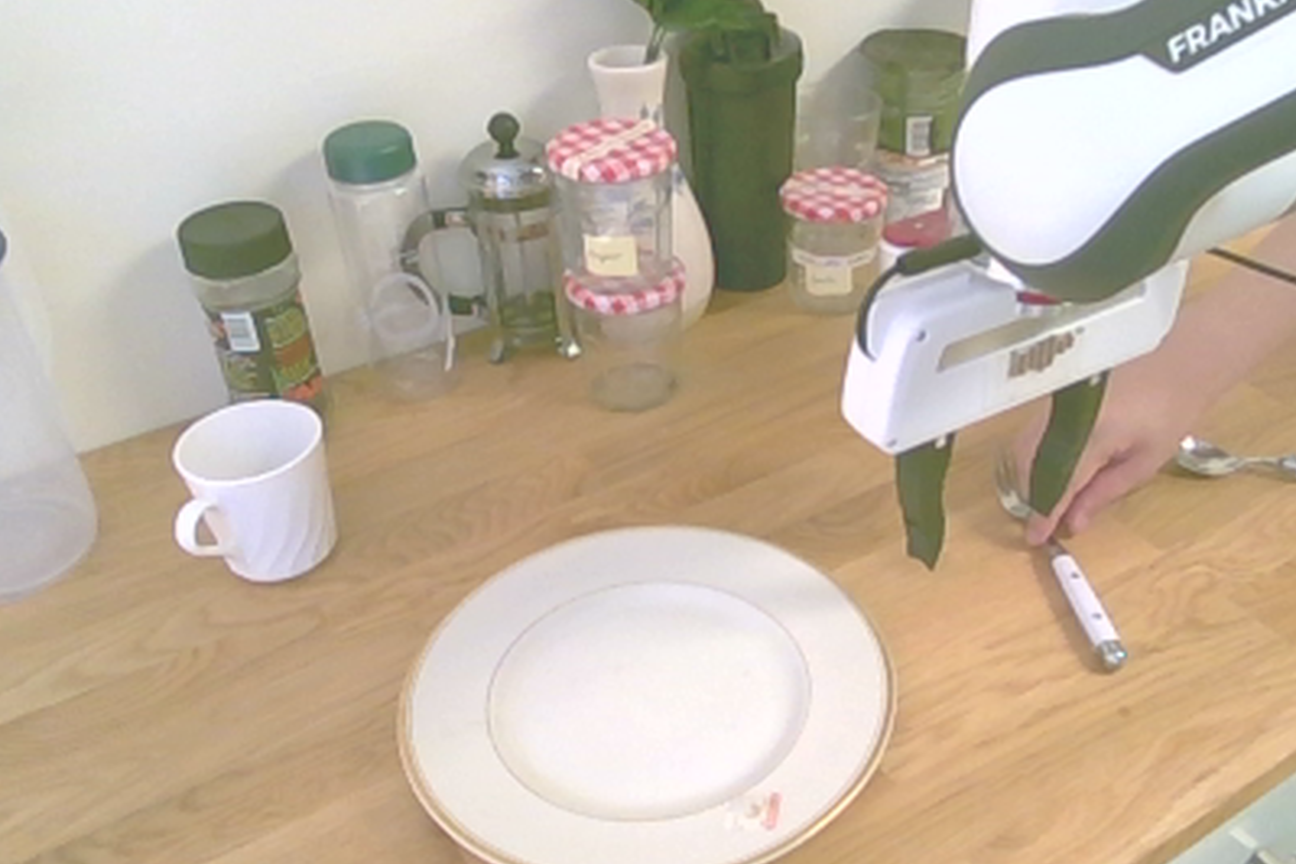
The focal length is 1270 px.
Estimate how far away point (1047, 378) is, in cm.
63.9
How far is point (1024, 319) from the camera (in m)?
0.610
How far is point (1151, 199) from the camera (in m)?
0.408
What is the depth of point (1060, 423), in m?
0.692
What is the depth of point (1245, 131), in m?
0.380
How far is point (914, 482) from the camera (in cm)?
65.6
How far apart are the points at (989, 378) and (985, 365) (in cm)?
0.9
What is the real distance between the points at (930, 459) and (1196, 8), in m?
0.289
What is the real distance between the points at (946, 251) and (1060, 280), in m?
0.130
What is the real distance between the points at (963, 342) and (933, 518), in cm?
10.7
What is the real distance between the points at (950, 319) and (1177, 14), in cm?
20.7
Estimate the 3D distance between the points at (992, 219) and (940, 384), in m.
0.153
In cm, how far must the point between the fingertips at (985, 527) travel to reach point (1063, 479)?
5.1
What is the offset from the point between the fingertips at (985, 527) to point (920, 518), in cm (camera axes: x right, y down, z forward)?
-4.2, -0.7, -4.2
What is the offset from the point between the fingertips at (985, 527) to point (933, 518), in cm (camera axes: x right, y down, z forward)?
-3.7, -0.7, -5.1
